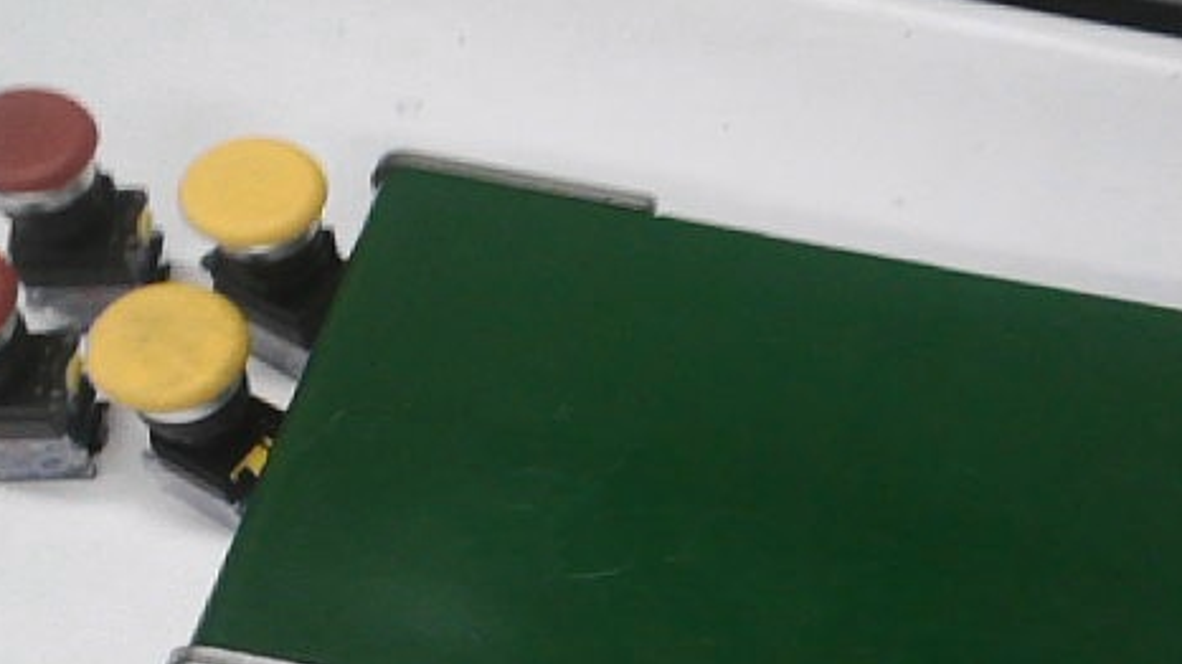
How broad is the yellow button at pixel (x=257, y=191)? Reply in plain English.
It's about 3.7 cm across.
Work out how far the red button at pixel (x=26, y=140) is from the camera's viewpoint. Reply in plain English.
About 33.8 cm from the camera.
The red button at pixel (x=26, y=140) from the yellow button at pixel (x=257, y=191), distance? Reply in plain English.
Estimated: 6.3 cm.
